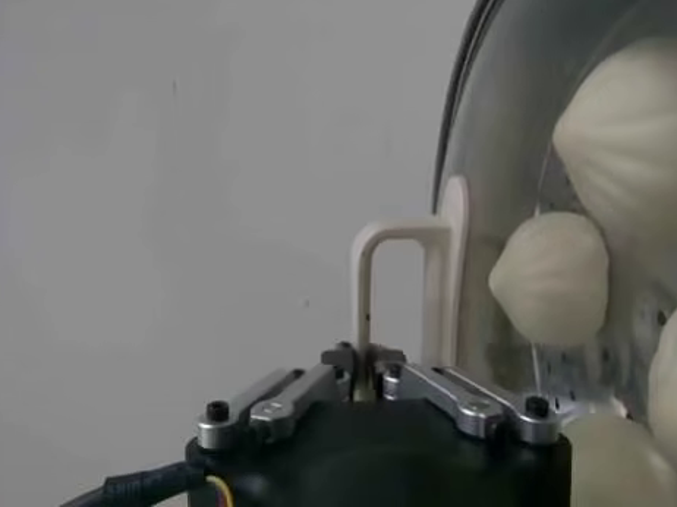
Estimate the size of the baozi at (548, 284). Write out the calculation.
True size ≈ 7.0 cm
Edge pixels: (548, 214), (548, 343)
Size in the image = 343 - 214 = 129 px
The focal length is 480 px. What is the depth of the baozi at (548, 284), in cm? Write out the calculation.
Depth = focal length · true size / size in the image = 480 · 7.0 / 129 = 26.0 cm
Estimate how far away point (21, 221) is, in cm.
50.5
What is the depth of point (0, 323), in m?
0.522
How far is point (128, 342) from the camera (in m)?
0.532
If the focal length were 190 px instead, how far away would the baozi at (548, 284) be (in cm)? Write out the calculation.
Depth = focal length · true size / size in the image = 190 · 7.0 / 129 = 10.3 cm
